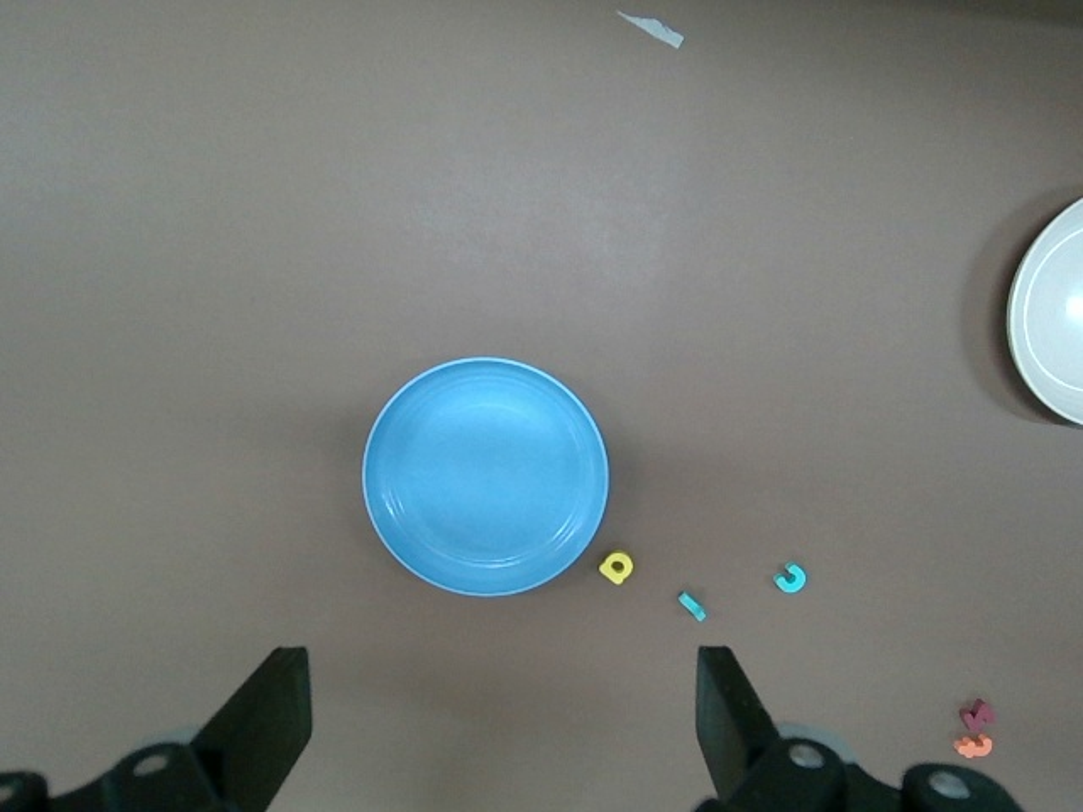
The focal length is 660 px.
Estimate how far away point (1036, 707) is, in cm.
59.3
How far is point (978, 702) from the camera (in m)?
0.59
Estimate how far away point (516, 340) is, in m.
0.54
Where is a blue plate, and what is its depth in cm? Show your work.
Pixel: (486, 466)
Edges: (362, 477), (608, 477)
Apparent size = 608 - 362 = 246 px
Physical size ≈ 19.7 cm
Distance = focal length × physical size / apparent size = 660 × 19.7 / 246 = 52.9 cm
